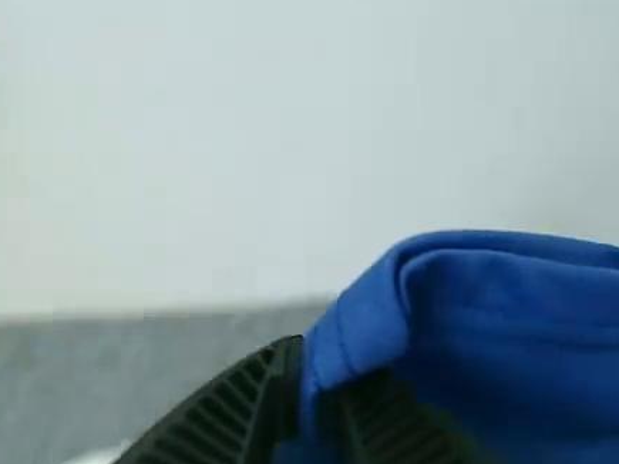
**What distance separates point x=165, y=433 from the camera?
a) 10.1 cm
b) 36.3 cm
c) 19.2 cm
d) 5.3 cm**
a

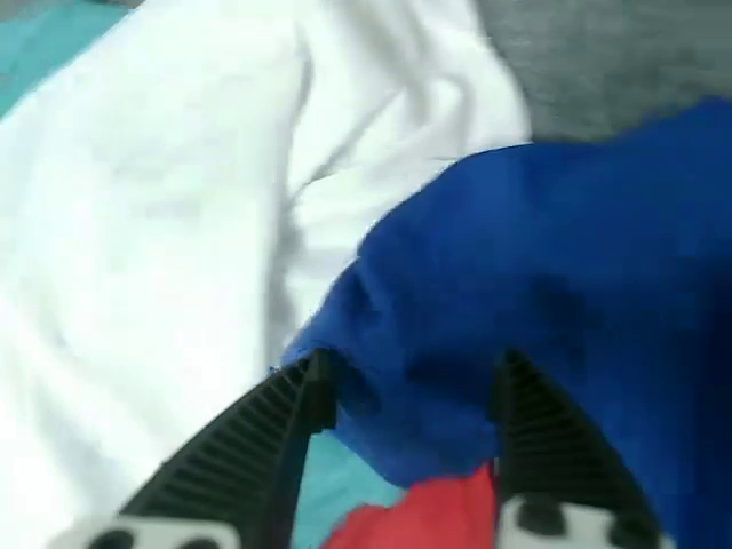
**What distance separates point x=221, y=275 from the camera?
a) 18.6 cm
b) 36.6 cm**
a

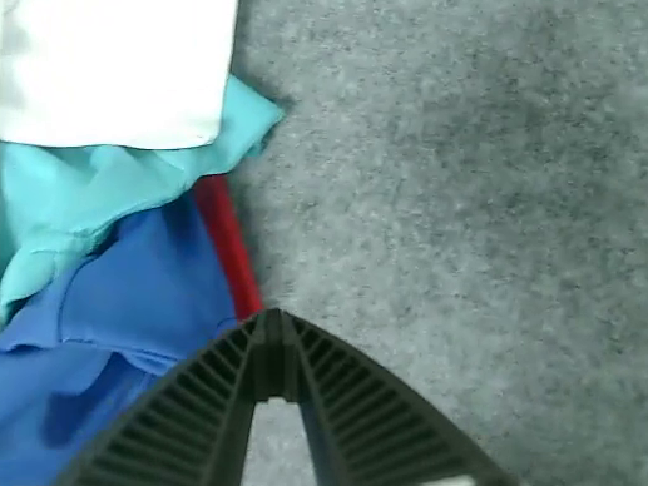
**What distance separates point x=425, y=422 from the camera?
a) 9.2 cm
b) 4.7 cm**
a

